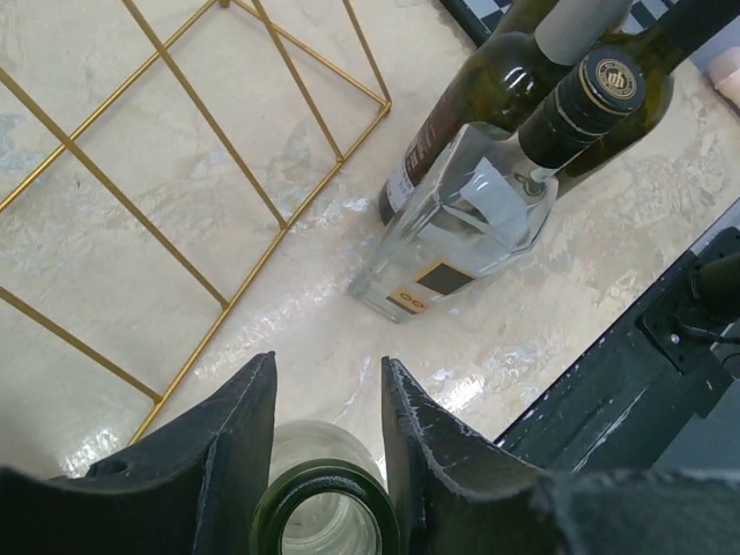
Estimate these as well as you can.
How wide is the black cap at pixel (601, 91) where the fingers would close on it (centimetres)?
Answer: Approximately 2.7 cm.
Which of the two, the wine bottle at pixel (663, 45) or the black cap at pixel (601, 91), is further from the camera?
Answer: The wine bottle.
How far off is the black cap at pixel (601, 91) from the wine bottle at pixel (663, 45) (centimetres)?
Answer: Approximately 13.9 cm.
